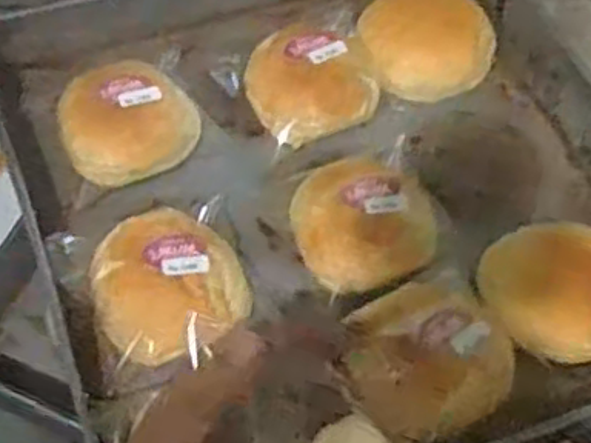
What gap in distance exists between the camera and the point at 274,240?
62.4 cm

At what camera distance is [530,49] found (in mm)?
698

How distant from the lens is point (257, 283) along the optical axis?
2.034ft

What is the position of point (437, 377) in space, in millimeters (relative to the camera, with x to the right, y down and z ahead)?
(82, 90, 545)

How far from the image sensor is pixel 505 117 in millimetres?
678

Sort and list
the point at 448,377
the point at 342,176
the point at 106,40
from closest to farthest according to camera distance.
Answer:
1. the point at 448,377
2. the point at 342,176
3. the point at 106,40

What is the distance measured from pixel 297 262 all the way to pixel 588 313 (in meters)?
0.186

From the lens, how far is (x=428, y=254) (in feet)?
2.020

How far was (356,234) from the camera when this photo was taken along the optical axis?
58.7 centimetres

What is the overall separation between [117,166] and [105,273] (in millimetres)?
84

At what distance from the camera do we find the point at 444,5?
2.231 ft

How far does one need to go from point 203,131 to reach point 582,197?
28.3cm

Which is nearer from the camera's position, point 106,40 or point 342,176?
point 342,176

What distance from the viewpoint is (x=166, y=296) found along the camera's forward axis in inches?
22.33

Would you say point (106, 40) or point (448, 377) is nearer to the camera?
point (448, 377)

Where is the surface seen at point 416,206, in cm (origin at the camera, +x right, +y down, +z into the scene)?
(8.0, -1.0, 61.1)

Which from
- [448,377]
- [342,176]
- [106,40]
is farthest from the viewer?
[106,40]

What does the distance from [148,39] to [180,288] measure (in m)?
0.235

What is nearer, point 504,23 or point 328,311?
point 328,311

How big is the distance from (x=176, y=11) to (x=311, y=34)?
121 mm

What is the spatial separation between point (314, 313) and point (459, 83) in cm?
22.2

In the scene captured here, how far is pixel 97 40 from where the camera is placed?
2.261 feet

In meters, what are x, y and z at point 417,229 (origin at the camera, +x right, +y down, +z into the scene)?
(0.080, 0.005, 0.611)
